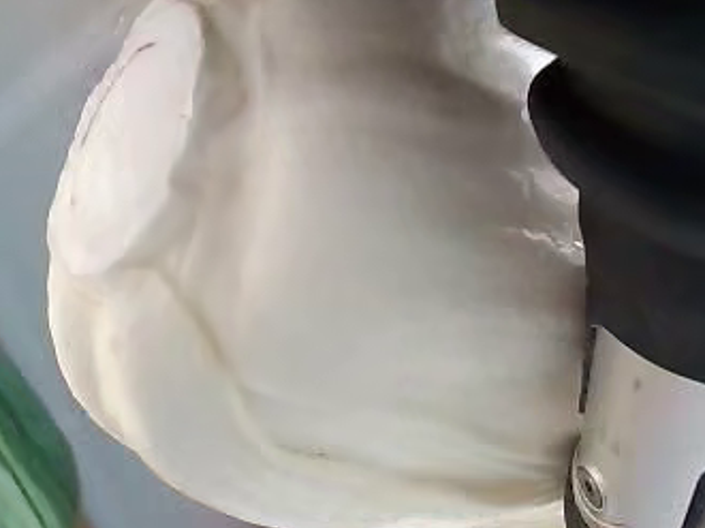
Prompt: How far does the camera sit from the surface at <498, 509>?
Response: 14.0 centimetres

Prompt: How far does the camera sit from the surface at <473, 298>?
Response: 12.7 centimetres

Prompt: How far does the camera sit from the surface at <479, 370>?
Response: 13.1 centimetres

